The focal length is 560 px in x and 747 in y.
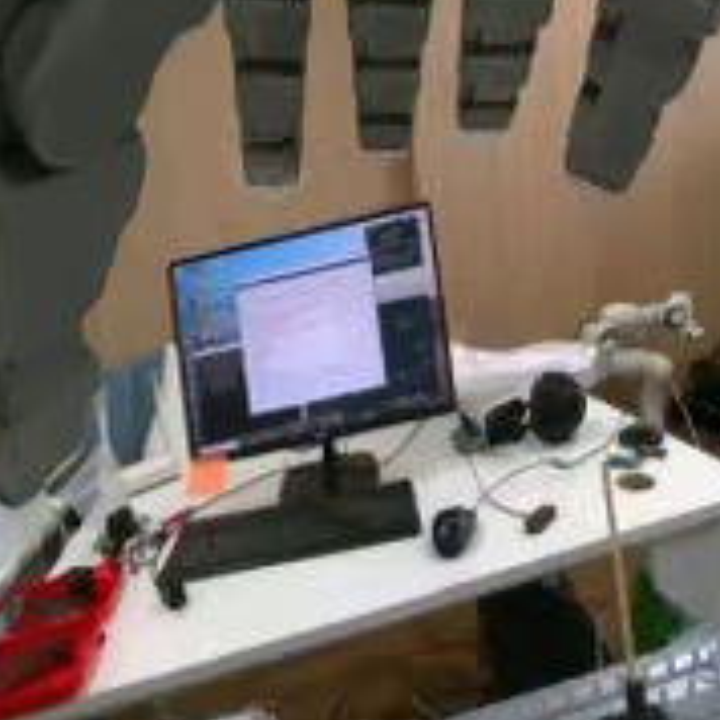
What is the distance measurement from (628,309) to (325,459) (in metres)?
1.99

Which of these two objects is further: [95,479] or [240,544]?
[95,479]

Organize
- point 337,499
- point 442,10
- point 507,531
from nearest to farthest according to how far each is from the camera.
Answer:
point 507,531
point 337,499
point 442,10

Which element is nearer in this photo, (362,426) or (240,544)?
(240,544)

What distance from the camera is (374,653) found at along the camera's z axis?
192.8 cm

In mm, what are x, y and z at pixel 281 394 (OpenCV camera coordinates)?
(-158, 51, 1111)

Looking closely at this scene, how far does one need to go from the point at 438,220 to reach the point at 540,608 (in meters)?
1.73

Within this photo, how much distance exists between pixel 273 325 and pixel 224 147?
182.3 cm

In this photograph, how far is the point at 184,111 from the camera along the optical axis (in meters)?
2.67

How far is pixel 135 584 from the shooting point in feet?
3.10

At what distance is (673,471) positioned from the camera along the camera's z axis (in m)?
0.93

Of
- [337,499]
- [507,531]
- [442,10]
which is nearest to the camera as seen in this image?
[507,531]

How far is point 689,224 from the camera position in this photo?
2.87m

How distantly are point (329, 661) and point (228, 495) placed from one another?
0.95 meters

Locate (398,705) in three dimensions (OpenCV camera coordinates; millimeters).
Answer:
(116, 789, 1706)

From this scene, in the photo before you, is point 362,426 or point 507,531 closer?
point 507,531

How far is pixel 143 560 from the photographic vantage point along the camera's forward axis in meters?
1.00

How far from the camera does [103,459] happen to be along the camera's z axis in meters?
1.16

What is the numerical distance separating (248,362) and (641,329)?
2222 millimetres

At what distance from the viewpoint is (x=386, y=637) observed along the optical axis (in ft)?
6.50

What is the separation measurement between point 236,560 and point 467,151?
2.10 meters

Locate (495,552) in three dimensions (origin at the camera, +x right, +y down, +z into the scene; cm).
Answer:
(19.9, 21.3, 82.6)

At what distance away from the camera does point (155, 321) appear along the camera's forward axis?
2.74m
